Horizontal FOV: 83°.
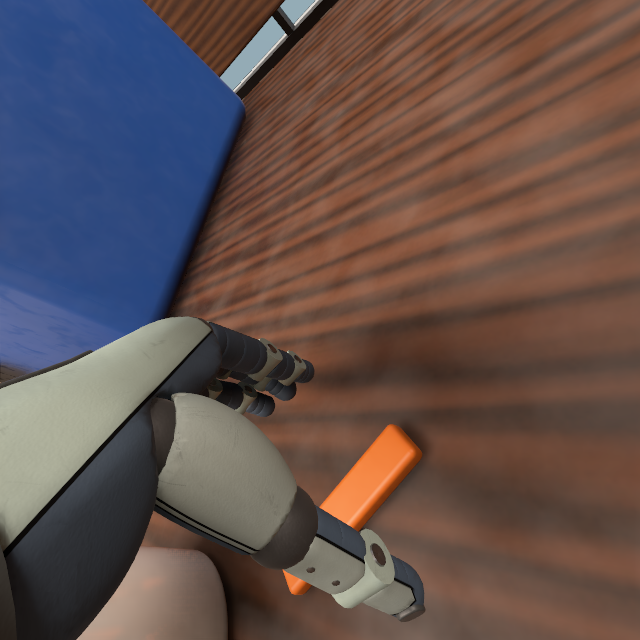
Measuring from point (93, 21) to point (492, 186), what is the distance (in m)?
0.554

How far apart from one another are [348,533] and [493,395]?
0.090 m

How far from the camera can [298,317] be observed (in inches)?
10.76

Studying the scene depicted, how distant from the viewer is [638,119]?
16.1 cm

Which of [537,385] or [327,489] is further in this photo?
[327,489]

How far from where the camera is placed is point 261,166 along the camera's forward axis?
0.487 meters

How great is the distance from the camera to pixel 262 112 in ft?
1.987

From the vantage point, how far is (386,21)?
411mm

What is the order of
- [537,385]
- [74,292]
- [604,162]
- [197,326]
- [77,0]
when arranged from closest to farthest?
[197,326] → [537,385] → [604,162] → [74,292] → [77,0]

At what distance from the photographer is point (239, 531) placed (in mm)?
76

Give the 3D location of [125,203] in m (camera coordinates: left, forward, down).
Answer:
(0.236, 0.437, -0.141)

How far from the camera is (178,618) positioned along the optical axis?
0.174 m

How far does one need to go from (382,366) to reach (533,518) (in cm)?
9.4

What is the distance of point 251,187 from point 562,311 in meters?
0.417

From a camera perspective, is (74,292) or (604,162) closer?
(604,162)

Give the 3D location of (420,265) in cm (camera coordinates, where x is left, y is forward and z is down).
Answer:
(-5.9, 21.2, -3.2)

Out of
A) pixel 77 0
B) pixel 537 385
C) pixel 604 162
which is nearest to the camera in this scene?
pixel 537 385

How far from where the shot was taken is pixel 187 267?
1.627 feet

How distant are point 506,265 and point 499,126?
102 mm

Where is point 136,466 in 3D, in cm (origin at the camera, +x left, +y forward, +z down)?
(3.2, 6.2, 2.5)

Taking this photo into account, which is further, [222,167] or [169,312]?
[222,167]

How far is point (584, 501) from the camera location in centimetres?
11.8

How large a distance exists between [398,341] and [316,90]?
1.364 ft
